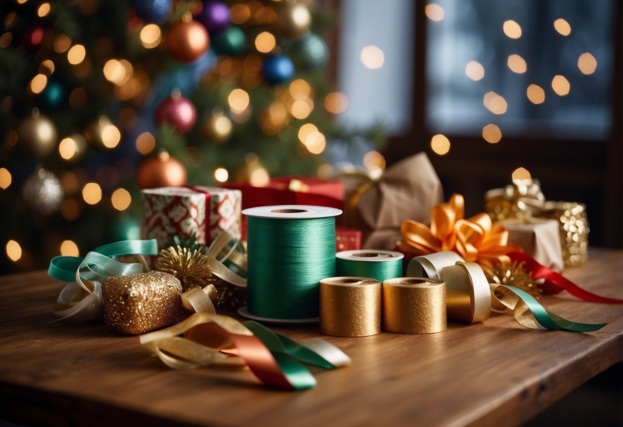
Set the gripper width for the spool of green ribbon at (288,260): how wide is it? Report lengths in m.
0.10 m
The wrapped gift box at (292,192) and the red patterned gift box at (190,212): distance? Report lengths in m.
0.16 m
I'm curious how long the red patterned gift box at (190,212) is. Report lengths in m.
0.12 m
